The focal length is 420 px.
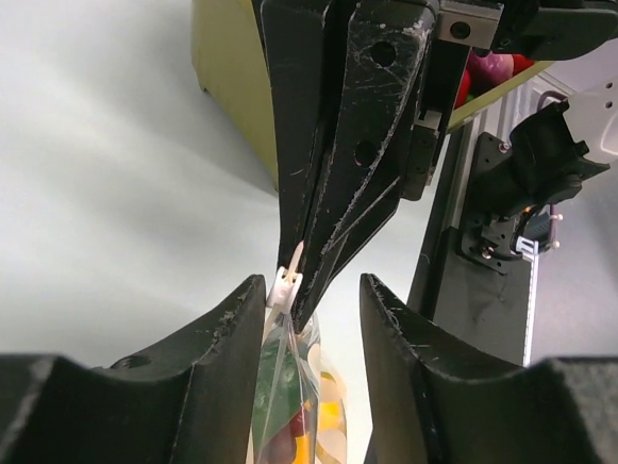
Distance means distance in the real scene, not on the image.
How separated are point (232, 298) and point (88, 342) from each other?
257mm

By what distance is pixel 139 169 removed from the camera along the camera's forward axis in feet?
1.28

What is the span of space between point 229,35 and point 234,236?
0.17 metres

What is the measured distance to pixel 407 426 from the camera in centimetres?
7.3

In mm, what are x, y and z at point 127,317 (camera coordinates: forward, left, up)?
(335, 147, -69)

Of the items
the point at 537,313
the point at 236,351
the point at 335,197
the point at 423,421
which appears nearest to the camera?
the point at 423,421

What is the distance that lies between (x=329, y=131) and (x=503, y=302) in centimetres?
41.0

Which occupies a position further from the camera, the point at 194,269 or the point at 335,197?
the point at 194,269

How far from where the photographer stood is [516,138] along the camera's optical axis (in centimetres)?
43.2

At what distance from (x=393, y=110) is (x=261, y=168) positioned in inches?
12.66

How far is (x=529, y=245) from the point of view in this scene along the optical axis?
521 mm

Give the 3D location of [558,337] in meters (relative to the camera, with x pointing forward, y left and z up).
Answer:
(0.480, -0.296, -0.125)

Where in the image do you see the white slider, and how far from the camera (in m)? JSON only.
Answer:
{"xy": [283, 286], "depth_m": 0.156}

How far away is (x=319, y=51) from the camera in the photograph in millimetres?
125

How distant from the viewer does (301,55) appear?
0.419 ft

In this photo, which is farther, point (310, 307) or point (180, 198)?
point (180, 198)

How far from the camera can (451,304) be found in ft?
1.48

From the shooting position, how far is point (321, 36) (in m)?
0.12
